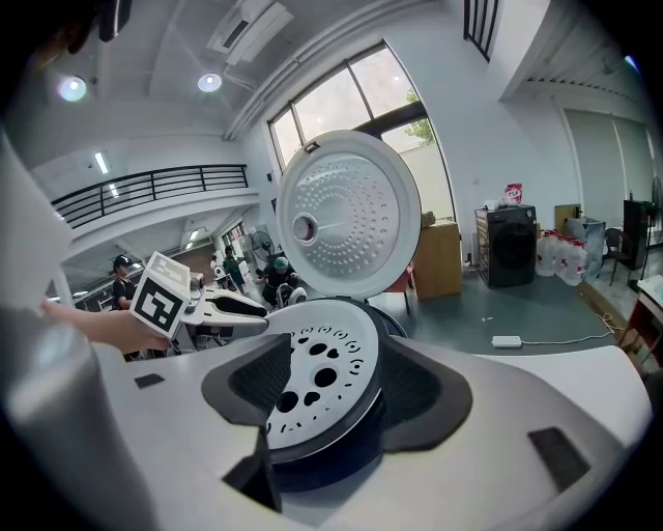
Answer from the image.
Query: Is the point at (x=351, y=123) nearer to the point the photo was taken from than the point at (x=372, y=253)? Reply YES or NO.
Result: NO.
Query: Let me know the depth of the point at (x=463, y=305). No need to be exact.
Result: 1.3 m.
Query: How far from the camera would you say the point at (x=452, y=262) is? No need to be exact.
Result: 1.4 m.
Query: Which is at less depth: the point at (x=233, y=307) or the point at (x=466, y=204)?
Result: The point at (x=233, y=307).
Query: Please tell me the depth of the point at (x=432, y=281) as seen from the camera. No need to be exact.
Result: 1.6 m.
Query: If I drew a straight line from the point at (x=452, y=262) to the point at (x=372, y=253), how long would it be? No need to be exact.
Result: 1.7 m.
